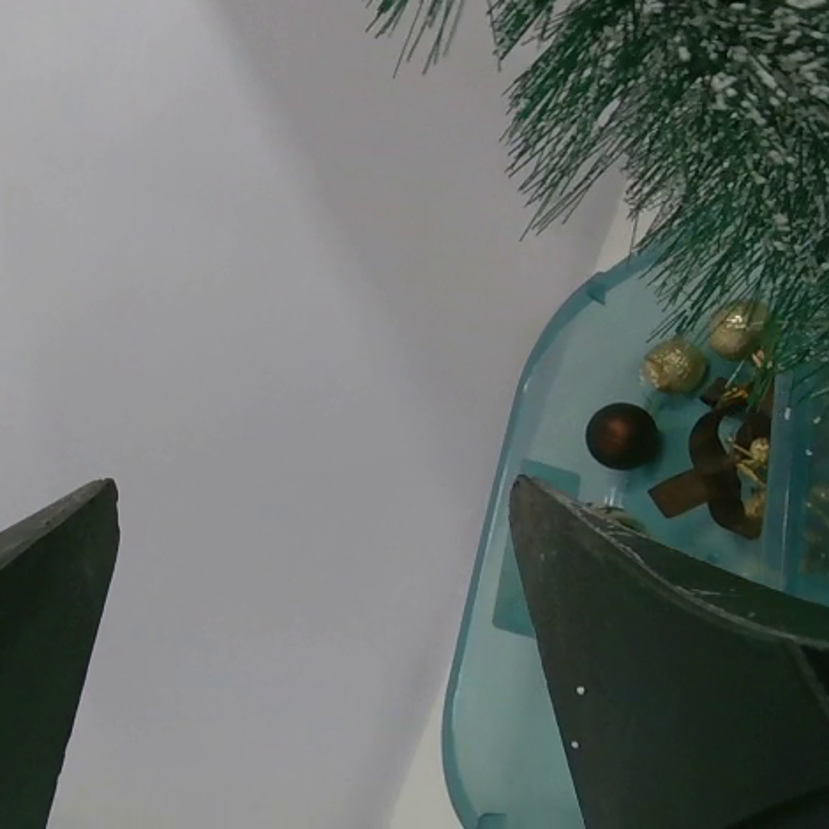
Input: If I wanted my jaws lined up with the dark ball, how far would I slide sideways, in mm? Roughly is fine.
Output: right: 209 millimetres
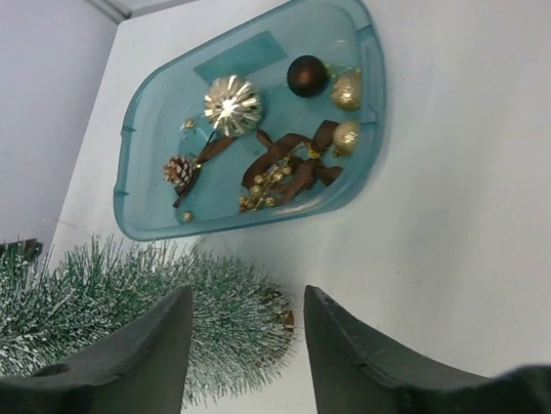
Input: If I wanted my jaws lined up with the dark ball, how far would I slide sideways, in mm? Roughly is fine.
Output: right: 69 millimetres
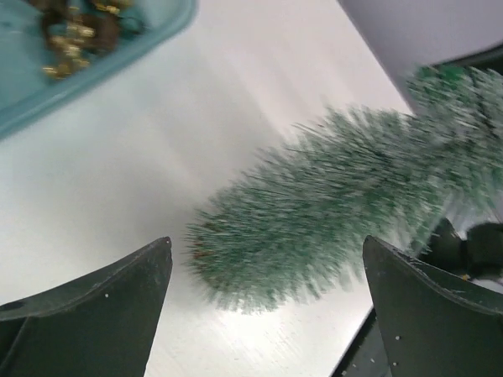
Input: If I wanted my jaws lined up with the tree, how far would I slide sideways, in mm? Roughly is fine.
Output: right: 9 millimetres
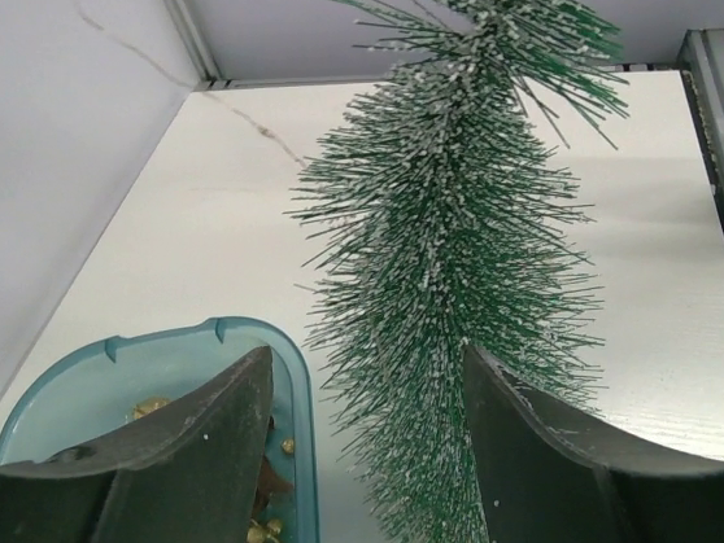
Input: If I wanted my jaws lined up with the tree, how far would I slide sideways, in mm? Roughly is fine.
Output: right: 22 millimetres
